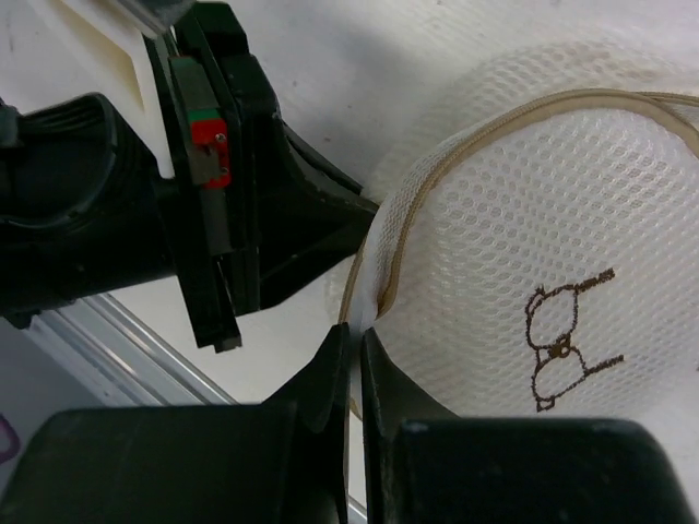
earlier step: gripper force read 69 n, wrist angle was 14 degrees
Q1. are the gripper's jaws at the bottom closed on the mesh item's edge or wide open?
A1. closed on the edge

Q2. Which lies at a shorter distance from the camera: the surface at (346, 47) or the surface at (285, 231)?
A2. The surface at (285, 231).

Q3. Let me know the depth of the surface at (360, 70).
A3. 0.206 m.

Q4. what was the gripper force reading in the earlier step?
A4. 69 n

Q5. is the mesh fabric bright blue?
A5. no, it's white

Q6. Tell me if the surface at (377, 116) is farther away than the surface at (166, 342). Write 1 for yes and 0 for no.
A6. 0

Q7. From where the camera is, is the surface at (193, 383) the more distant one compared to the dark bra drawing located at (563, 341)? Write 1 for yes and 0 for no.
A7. 1

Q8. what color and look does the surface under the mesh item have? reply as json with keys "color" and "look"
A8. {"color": "white", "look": "plain"}

